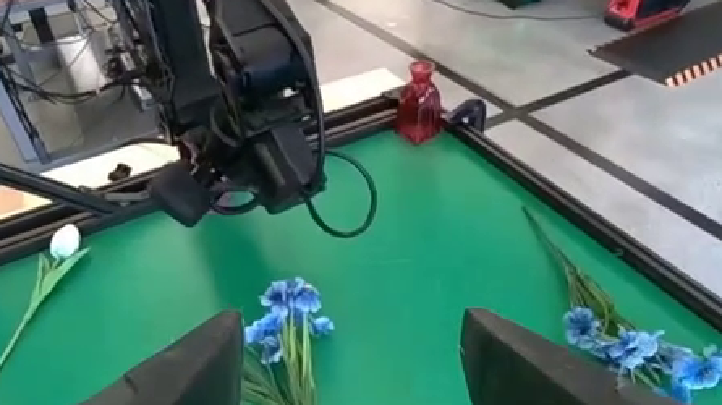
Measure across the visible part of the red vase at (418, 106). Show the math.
Physical size ~ 11.5 cm
Edge pixels: (418, 62), (418, 143)
Size in the image = 143 - 62 = 81 px
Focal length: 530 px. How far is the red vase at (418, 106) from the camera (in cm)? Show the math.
Depth = focal length * physical size / size in the image = 530 * 11.5 / 81 = 75.2 cm
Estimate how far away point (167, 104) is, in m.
0.636
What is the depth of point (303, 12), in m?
3.482
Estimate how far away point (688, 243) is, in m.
1.715
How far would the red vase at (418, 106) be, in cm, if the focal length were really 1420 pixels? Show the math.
Depth = focal length * physical size / size in the image = 1420 * 11.5 / 81 = 201.6 cm
